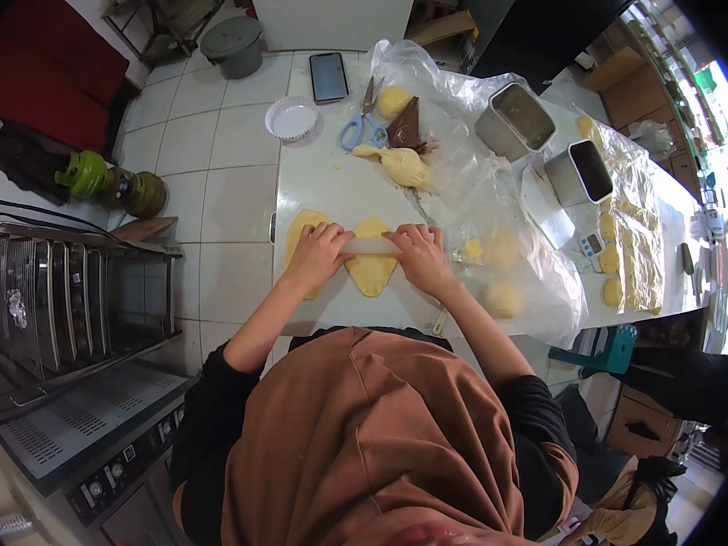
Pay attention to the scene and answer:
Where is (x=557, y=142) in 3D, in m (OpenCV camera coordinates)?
(0.508, -0.336, 0.541)

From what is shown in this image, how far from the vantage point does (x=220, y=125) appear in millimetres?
1295

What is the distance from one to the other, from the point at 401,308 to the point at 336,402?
0.316 metres

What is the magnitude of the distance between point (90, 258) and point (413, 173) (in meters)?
1.006

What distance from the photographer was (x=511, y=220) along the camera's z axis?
48.7 cm

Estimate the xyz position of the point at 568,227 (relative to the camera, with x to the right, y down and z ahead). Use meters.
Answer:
(0.474, -0.105, 0.519)

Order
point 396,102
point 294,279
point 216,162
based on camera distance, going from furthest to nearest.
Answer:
point 216,162
point 396,102
point 294,279

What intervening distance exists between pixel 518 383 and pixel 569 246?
38.1cm

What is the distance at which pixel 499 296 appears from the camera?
466 mm

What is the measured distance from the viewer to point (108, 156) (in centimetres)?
114.0

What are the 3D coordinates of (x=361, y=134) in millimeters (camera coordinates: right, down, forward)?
(-1, -266, 496)

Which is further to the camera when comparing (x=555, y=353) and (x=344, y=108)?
(x=555, y=353)

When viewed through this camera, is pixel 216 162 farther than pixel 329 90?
Yes

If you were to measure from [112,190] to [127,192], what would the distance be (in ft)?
0.447

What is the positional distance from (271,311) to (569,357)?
175.6 cm

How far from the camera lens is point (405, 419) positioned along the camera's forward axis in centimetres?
18.7

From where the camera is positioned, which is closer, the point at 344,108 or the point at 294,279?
the point at 294,279

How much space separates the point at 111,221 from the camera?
1.219 m

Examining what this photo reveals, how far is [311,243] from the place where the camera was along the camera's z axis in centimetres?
42.8

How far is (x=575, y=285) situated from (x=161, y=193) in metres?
1.707

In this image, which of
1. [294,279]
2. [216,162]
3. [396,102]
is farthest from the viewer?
[216,162]

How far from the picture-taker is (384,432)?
0.174 meters

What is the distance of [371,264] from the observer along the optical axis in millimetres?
493
